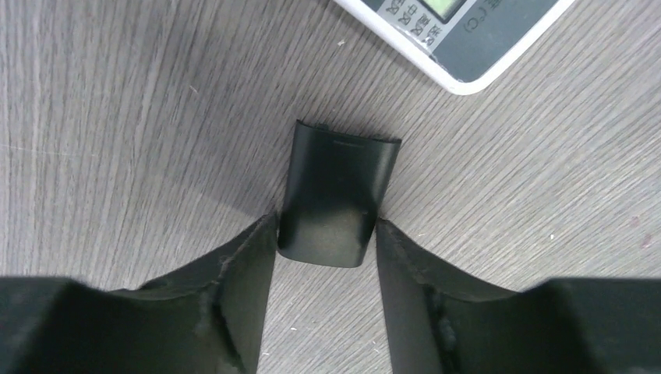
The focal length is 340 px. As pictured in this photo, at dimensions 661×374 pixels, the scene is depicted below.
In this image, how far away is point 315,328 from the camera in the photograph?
7.75 inches

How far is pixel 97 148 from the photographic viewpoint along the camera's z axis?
5.19 inches

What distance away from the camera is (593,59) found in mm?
108

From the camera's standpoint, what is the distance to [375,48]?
4.26 inches

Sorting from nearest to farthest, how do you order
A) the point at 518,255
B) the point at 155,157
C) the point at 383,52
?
the point at 383,52
the point at 155,157
the point at 518,255

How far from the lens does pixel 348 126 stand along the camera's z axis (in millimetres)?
124

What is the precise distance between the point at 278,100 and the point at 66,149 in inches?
3.51

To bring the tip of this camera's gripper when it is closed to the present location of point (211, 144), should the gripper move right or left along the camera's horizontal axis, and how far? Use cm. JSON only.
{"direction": "left", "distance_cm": 4.3}

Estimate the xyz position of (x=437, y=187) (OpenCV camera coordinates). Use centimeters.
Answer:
(4.3, 0.0, 13.8)

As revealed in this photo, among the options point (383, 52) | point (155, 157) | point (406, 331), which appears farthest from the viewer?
point (155, 157)

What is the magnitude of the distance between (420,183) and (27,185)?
16.7cm

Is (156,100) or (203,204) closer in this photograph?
(156,100)

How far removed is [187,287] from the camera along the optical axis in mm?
72

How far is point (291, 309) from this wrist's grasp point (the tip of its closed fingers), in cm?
6.6

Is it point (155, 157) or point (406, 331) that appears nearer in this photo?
point (406, 331)

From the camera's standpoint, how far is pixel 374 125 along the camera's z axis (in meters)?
0.123

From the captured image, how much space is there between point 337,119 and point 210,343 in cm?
8.4

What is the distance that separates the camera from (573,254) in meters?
0.158

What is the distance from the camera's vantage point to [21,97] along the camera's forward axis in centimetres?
12.1

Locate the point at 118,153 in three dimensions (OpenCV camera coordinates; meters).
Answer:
(-0.085, -0.014, 0.133)

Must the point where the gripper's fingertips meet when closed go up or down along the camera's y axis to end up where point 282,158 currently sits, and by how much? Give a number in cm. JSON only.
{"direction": "up", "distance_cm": 2.8}

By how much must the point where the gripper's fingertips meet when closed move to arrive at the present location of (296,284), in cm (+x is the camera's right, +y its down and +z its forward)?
(-1.6, 3.3, 2.5)

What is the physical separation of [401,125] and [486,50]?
1.51 inches

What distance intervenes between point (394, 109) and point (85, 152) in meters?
0.122

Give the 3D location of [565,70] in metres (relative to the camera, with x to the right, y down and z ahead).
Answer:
(0.077, -0.039, 0.110)

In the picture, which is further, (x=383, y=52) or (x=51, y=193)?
(x=51, y=193)

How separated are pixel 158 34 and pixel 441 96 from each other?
96 millimetres
